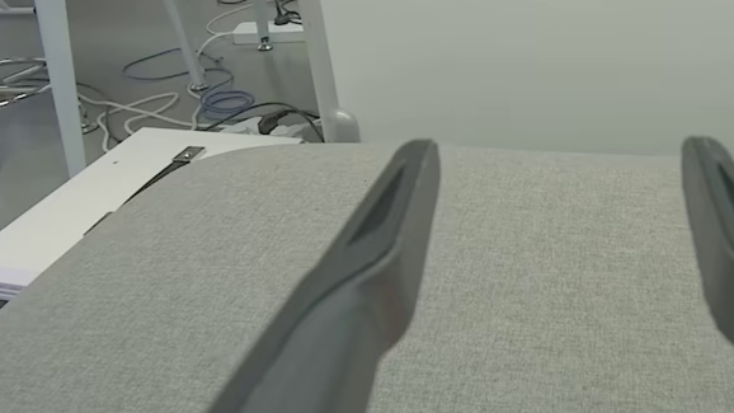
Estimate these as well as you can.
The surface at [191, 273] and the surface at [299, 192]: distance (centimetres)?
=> Somewhere around 9.4cm.
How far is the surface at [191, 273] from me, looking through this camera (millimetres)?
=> I'd say 426mm.
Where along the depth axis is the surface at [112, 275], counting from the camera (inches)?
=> That's 17.6in.
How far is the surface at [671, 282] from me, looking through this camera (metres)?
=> 0.328m, roughly.
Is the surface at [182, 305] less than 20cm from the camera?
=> no
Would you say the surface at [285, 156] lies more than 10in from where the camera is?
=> yes
